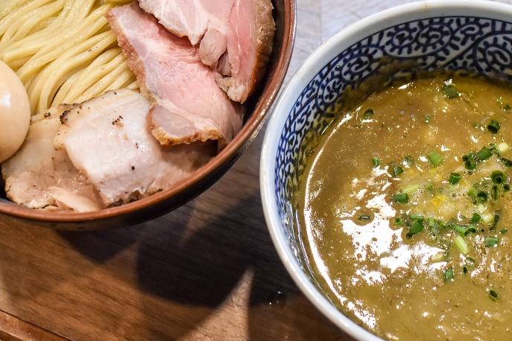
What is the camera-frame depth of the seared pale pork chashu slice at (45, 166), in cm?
37.3
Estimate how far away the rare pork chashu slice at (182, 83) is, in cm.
39.3
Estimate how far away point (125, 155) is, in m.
0.37
